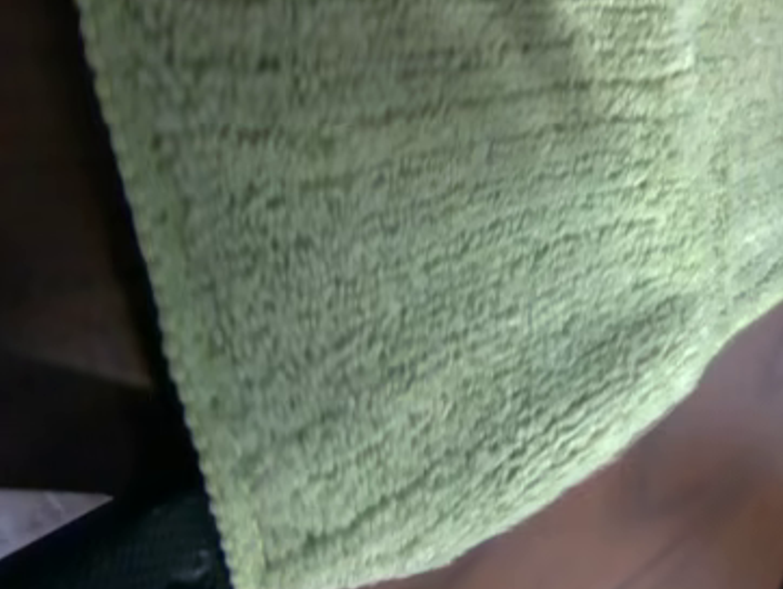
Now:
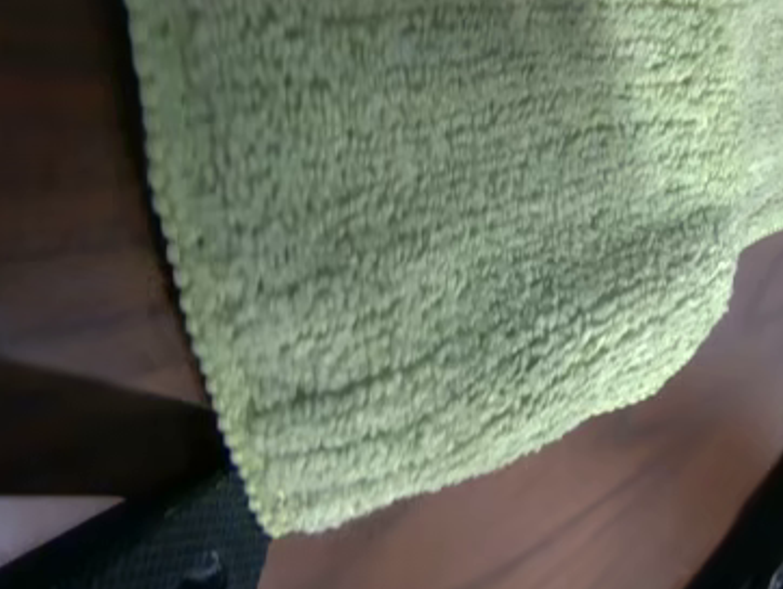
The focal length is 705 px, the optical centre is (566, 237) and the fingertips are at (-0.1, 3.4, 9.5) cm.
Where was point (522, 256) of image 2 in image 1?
[502, 371]
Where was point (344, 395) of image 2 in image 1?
[352, 530]
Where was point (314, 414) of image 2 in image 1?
[326, 556]
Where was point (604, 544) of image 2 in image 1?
out of view
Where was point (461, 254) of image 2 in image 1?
[447, 378]
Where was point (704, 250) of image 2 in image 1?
[671, 340]
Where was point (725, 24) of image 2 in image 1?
[673, 132]
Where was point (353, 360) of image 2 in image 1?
[359, 495]
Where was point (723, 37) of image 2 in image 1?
[672, 143]
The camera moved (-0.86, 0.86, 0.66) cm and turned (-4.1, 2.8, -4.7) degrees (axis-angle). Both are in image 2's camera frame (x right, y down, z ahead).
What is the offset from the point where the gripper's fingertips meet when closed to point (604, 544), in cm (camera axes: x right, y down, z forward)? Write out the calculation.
Same point in image 1: out of view, so can't triangulate
Estimated depth ≈ 21.6 cm
Right of the camera = (x - centre x) * depth / focal length = (604 - 566) * 21.6 / 705 = 1.2 cm
Down from the camera = (y - centre y) * depth / focal length = (544 - 237) * 21.6 / 705 = 9.4 cm
From the fingertips = (right, down, depth) - fingertips = (1.2, 9.4, 21.6) - (-0.1, 3.4, 9.5) = (1.3, 6.0, 12.1) cm
Between the fingers? no
